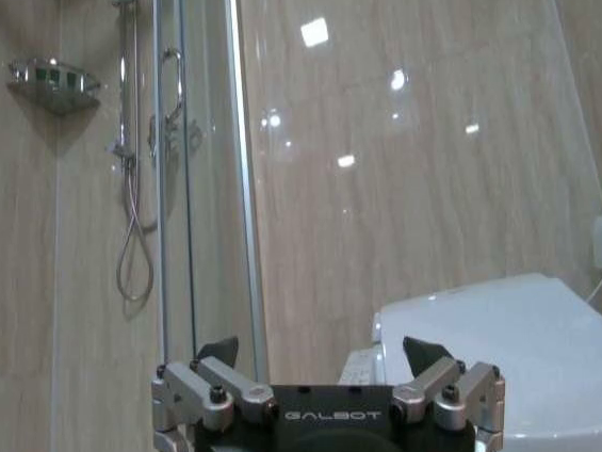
viewer distance to the point at <128, 271>: 1.23 m.
camera depth of the point at <367, 243>: 1.07 m.
the point at <421, 199> depth (from camera): 1.05 m.
farther of the point at <127, 75> and the point at <307, 260>: The point at <127, 75>.
the point at <146, 112> camera distance: 1.32 m.
depth to the point at <304, 69>: 1.20 m.
